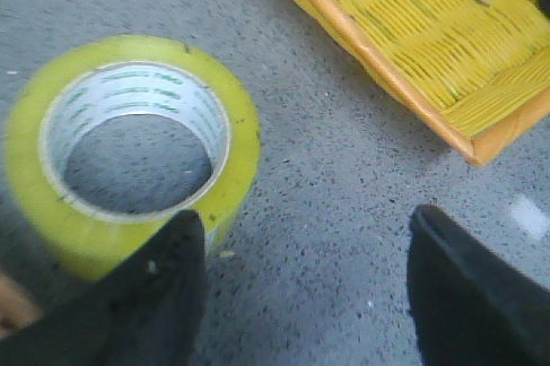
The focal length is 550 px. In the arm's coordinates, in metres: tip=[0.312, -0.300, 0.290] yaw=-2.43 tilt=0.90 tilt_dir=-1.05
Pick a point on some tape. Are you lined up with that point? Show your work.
Tape: at (244, 139)
Going straight down, the gripper lands at: (205, 362)
Error right in the image ≈ 0.003 m
Error up in the image ≈ 0.095 m
Image right, in the arm's axes = (cos(yaw), sin(yaw)) = (cos(-2.43), sin(-2.43)) = (-0.757, -0.653)
Image up, in the arm's axes = (-sin(yaw), cos(yaw)) = (0.653, -0.757)
Move = error right × image right + error up × image up = 0.003 × (-0.757, -0.653) + 0.095 × (0.653, -0.757) = (0.060, -0.074) m
Target = tip + move = (0.312, -0.300) + (0.060, -0.074) = (0.372, -0.374) m
Distance to move = √(0.060² + (-0.074)²) = 0.095 m
Lined up (within 0.02 m)? 0.095 ≥ 0.02, so no
